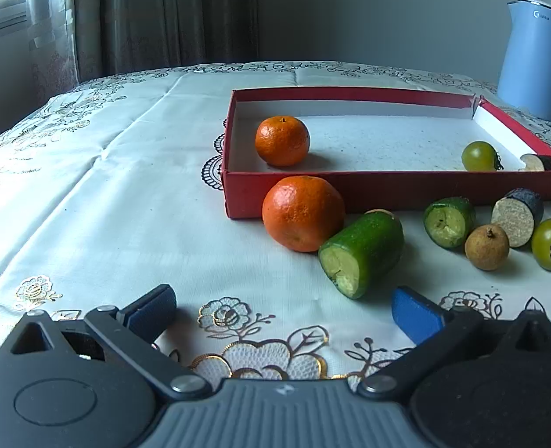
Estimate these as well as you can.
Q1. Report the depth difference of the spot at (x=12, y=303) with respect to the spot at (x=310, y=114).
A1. -0.208 metres

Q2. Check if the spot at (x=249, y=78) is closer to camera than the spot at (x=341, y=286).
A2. nope

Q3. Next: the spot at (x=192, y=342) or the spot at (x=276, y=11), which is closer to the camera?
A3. the spot at (x=192, y=342)

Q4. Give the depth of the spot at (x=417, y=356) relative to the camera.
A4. 0.069 metres

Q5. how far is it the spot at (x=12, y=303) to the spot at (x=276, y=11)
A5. 1.356 metres

